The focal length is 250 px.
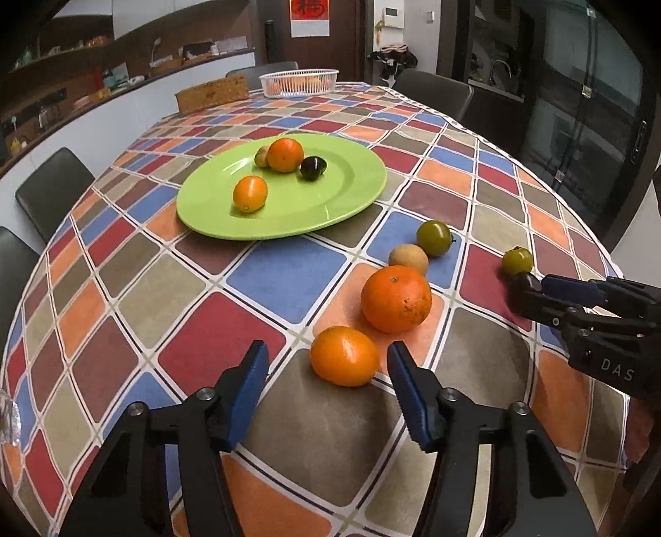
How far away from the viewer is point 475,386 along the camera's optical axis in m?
0.12

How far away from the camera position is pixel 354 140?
34.3cm

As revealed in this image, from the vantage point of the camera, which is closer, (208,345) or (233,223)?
(208,345)

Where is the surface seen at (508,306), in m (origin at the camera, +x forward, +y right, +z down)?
(0.155, 0.136, 0.019)

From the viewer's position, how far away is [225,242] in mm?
202

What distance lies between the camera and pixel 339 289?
6.64 inches

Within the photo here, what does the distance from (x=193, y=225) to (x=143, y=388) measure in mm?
132

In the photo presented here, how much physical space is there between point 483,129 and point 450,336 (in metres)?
2.38

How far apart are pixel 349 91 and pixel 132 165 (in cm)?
68.1

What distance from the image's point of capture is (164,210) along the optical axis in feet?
0.80

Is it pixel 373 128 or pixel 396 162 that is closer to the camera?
pixel 396 162

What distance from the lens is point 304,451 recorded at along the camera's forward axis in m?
0.11

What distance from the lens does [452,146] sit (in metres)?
0.35

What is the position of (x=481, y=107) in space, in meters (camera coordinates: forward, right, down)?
(1.446, 1.279, -1.440)

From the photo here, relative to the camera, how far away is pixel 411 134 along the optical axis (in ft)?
1.23

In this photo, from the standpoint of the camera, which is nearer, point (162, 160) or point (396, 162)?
point (396, 162)

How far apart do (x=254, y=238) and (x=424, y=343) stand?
13.3 cm

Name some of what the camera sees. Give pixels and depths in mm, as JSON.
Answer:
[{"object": "green plate", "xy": [351, 198], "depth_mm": 209}, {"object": "checked tablecloth", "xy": [289, 281], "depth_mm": 174}, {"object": "green fruit", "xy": [434, 238], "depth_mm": 173}, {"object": "small orange", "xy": [345, 355], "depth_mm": 114}, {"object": "white basket", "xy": [298, 82], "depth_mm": 583}, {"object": "tan fruit", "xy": [408, 259], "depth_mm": 155}]
